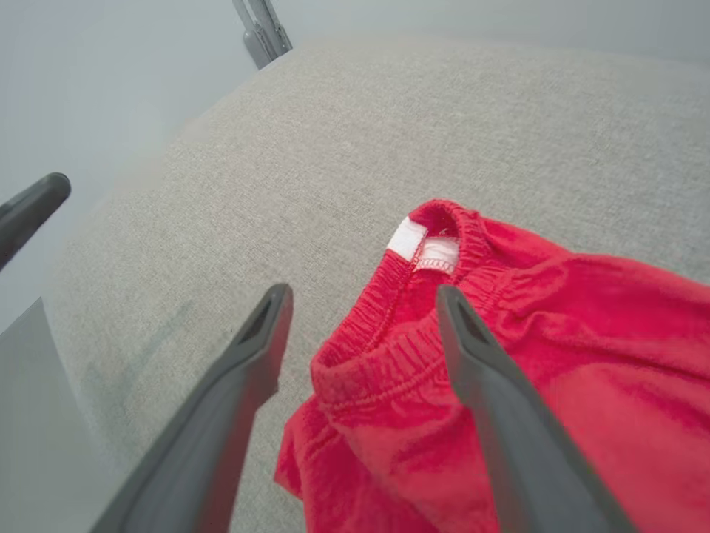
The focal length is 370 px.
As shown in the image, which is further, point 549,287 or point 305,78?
point 305,78

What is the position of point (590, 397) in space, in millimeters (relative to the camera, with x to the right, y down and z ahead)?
(77, 43, 122)

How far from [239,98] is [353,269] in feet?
1.03

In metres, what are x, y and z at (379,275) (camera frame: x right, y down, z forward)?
(0.012, 0.004, 0.179)

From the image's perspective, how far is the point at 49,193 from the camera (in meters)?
0.15

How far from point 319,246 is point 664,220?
0.20m

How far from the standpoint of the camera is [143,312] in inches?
10.97

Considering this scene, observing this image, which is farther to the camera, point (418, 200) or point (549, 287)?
point (418, 200)

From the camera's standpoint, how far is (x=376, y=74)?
36.4cm

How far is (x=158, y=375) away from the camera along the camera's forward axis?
0.24 meters

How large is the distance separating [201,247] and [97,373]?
12.0 centimetres

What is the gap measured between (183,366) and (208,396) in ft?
0.63

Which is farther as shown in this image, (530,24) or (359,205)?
(530,24)

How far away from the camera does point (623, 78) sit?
10.67 inches

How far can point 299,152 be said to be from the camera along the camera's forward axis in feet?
1.06

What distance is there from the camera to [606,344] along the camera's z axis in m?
0.13

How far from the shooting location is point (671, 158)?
8.40 inches

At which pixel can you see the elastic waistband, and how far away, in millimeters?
[387,356], 133 millimeters
